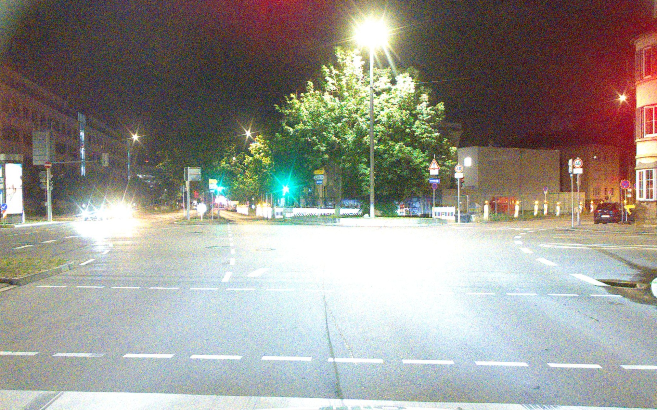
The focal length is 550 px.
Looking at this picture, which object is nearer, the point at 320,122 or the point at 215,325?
the point at 215,325

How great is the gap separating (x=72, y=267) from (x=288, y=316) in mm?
7291

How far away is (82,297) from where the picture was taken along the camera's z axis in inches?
352

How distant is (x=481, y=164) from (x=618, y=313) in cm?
6777

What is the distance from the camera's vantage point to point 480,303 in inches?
335

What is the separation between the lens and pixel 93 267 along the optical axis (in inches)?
520

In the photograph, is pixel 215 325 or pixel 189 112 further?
pixel 189 112

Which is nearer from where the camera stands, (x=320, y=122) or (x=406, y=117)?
(x=320, y=122)

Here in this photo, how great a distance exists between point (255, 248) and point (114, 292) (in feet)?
29.6

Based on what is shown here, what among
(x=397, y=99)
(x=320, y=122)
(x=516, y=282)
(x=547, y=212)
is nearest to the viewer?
(x=516, y=282)

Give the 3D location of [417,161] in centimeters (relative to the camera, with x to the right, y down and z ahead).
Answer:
(643, -296, 4247)

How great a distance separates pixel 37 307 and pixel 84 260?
290 inches

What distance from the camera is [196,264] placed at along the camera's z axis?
13.5m

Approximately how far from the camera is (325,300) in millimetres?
8748

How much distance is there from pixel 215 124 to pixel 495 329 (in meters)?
53.9

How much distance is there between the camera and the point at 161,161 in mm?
58991

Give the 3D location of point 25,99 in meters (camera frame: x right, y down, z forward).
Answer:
(-44.42, -14.04, 79.49)

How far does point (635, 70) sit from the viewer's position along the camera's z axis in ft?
102

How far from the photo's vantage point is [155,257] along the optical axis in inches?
620

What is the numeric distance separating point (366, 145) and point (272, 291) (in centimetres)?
3841

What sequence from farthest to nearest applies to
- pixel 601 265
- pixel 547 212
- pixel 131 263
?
pixel 547 212
pixel 131 263
pixel 601 265

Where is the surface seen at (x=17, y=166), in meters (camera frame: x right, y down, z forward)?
(-22.76, -2.42, 39.80)

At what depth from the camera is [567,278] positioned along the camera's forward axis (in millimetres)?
11072
